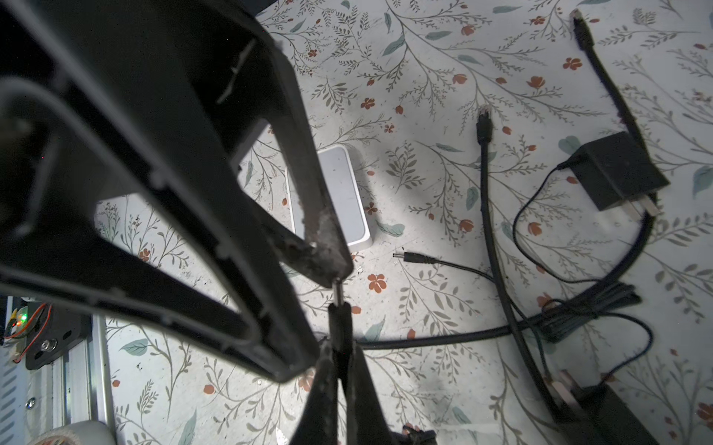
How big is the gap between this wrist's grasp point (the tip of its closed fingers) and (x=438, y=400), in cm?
13.9

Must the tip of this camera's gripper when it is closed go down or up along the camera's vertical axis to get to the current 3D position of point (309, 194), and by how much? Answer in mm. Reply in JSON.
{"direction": "up", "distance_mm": 58}

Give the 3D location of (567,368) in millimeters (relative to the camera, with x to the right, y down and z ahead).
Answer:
(158, 100, 176)

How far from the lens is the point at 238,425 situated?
208 mm

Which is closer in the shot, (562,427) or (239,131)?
(239,131)

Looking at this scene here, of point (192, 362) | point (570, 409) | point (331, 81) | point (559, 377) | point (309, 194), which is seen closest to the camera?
point (309, 194)

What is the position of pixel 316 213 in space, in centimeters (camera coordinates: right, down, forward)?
(-1.0, -0.1, 9.1)

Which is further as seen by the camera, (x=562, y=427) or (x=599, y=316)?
(x=599, y=316)

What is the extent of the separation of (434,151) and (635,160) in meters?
0.15

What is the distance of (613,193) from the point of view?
0.619 feet

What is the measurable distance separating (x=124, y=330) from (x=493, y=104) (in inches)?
17.74

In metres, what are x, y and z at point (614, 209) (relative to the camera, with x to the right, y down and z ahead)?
(0.221, -0.006, 0.204)

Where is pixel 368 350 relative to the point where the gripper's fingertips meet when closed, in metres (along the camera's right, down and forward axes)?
(0.021, 0.054, 0.113)

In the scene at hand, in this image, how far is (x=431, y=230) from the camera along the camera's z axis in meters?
0.23

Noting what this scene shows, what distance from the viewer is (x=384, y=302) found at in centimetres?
21.7

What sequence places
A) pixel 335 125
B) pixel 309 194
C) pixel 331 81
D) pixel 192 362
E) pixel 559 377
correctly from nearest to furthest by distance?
pixel 309 194
pixel 559 377
pixel 192 362
pixel 335 125
pixel 331 81

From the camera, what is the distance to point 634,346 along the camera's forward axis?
173 mm

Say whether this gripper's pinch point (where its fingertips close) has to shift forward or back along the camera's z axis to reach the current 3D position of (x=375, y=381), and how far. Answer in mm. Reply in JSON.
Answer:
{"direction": "forward", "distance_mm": 104}

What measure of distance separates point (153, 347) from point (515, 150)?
0.40 m

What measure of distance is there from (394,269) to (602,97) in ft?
0.83

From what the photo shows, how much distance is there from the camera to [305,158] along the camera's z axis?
0.284ft

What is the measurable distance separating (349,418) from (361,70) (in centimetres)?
34.4

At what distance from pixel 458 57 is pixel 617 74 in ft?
0.49

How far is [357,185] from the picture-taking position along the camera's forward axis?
0.26 m

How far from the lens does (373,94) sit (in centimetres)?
30.4

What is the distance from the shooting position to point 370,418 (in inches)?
2.43

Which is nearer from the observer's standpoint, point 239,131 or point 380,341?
point 239,131
